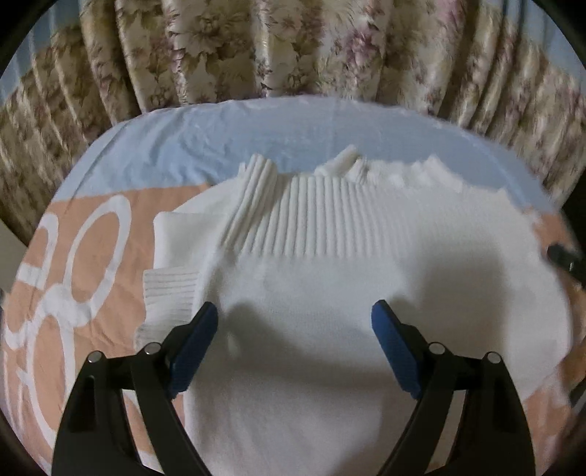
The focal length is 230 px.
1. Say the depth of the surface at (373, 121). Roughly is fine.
12 in
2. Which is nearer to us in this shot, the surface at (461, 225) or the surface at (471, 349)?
The surface at (471, 349)
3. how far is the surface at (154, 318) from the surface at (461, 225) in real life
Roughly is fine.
11 in
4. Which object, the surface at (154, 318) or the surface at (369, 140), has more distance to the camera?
The surface at (369, 140)
